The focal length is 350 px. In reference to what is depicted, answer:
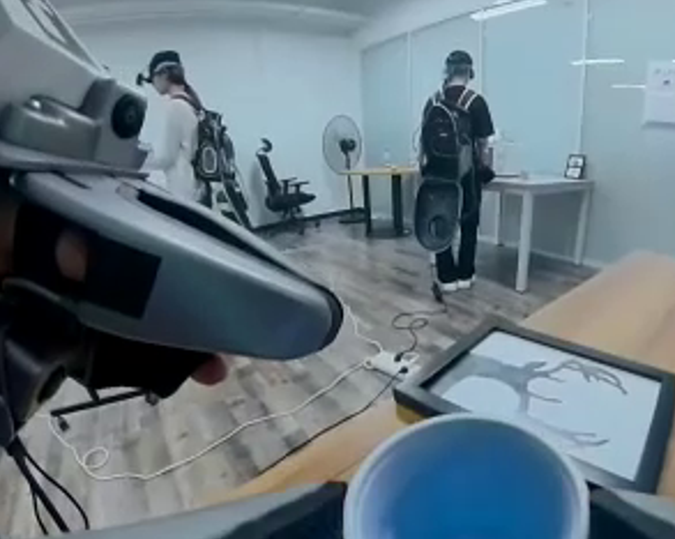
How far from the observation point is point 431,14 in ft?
11.44

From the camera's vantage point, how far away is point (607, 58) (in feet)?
6.61

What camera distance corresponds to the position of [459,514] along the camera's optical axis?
94 mm

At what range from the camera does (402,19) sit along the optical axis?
3894mm

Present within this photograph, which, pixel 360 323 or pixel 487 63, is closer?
pixel 360 323

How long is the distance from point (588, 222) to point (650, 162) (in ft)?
2.42

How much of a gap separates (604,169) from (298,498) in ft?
10.36

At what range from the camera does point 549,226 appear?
2.80 meters

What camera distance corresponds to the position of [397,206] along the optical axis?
411.4 cm

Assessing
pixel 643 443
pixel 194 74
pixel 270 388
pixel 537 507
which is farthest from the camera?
pixel 194 74

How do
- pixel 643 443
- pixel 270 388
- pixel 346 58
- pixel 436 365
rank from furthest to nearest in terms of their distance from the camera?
1. pixel 346 58
2. pixel 270 388
3. pixel 436 365
4. pixel 643 443

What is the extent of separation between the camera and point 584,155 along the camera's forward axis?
2.38 meters

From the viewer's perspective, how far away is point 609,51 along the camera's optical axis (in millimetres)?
1985

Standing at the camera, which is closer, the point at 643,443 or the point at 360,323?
the point at 643,443

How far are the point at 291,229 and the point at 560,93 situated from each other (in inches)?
144.54

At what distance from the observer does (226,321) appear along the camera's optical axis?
10.9 cm

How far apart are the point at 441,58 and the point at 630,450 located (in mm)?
4268

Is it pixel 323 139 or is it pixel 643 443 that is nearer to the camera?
pixel 643 443

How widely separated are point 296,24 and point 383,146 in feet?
6.74

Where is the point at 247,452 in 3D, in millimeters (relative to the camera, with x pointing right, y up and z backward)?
(-376, -676, -1268)

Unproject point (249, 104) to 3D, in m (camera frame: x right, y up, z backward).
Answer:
(-1.189, 2.089, -4.535)

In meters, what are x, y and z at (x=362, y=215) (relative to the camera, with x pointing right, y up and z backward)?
(0.347, 0.784, -5.117)

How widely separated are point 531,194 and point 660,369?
2133 mm
